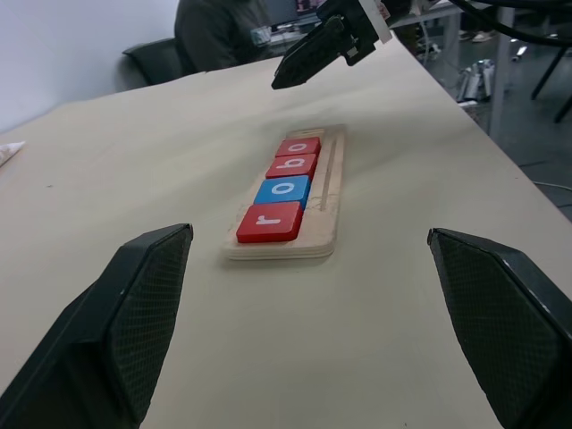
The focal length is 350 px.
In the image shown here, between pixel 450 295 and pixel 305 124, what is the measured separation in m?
0.276

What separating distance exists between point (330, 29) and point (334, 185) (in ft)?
0.461

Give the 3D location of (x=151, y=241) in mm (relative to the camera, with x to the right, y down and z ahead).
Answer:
(-30, 6, 78)

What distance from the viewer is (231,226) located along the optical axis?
0.208 metres

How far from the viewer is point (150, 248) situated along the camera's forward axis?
0.074m

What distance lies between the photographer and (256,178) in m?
0.273

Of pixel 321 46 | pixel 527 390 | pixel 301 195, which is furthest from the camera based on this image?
pixel 321 46

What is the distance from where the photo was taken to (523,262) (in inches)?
2.80

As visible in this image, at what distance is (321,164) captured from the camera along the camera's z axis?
0.252 m

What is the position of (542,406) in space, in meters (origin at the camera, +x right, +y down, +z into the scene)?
(0.045, 0.033, 0.060)

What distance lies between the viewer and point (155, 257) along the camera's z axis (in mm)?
75

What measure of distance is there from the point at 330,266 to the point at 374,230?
3.6cm

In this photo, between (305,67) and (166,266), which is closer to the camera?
(166,266)

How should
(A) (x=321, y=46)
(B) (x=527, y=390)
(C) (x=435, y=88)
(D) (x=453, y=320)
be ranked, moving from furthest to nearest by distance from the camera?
(C) (x=435, y=88)
(A) (x=321, y=46)
(D) (x=453, y=320)
(B) (x=527, y=390)

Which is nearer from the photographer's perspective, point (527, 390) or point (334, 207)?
point (527, 390)

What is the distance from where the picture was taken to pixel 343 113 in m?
0.347

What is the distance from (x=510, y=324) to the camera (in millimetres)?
67

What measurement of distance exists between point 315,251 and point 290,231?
17 mm

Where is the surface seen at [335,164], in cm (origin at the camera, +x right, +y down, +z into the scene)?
(3.5, -3.7, 24.8)

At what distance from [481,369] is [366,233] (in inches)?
4.57

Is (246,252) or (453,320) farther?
(246,252)

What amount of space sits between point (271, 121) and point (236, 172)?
10.7cm

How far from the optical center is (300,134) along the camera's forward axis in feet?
1.021
